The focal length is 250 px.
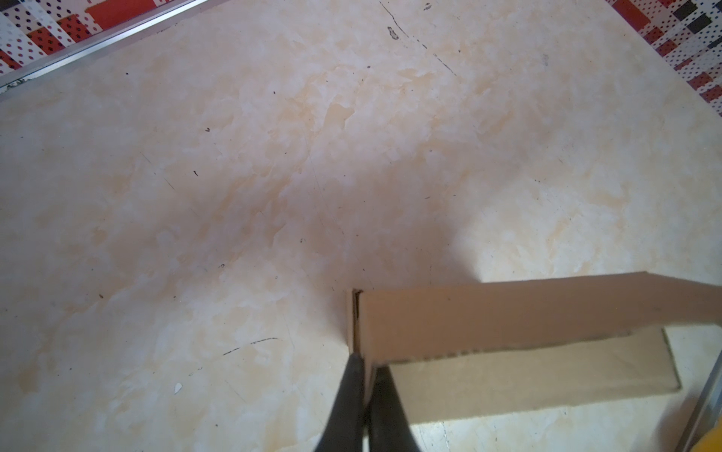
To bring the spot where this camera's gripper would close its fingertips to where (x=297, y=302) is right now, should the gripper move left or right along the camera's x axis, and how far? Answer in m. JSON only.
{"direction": "left", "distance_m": 0.066}

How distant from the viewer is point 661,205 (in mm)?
348

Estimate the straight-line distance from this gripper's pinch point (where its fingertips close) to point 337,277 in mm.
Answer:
168

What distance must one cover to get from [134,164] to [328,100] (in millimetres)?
211

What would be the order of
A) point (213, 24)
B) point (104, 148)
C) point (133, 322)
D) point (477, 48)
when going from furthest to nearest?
point (477, 48)
point (213, 24)
point (104, 148)
point (133, 322)

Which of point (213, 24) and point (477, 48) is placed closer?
point (213, 24)

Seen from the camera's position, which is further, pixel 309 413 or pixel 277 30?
pixel 277 30

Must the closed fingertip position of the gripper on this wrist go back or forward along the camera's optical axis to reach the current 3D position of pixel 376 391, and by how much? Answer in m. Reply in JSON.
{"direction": "back", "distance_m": 0.021}

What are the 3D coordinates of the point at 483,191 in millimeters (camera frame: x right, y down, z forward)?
(142, -36, 309)

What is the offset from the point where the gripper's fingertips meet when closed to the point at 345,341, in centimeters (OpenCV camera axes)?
(-2.0, 5.6, 15.2)

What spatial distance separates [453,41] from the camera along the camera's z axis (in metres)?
0.36

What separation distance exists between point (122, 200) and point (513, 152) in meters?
0.44

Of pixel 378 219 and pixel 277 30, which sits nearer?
pixel 378 219

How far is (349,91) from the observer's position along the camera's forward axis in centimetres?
31.3

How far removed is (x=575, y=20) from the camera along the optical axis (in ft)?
1.34

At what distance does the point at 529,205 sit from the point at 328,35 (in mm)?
324

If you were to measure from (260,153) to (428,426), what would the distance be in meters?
0.31

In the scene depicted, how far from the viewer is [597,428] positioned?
0.870 ft

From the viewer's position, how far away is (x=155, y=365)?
21.9 cm

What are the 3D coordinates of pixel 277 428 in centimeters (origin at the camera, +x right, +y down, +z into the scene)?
(-7.8, 16.7, 22.2)

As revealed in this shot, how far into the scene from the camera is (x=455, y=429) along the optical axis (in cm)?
24.3

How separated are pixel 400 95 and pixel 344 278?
22.4cm

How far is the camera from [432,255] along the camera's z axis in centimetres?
28.0

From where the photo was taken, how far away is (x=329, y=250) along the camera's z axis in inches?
10.41

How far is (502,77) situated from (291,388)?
438 millimetres

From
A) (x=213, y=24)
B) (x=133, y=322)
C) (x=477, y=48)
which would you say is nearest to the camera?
(x=133, y=322)

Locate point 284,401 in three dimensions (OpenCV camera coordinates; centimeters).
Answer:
(-7.4, 14.9, 22.8)
